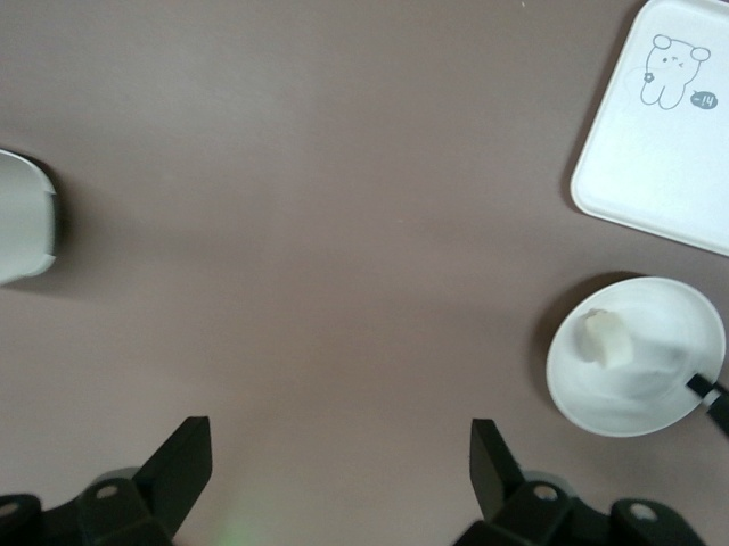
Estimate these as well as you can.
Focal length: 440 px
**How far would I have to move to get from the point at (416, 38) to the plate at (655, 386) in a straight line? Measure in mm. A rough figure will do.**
491

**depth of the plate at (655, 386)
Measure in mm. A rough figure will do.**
536

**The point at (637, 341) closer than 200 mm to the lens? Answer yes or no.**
No.

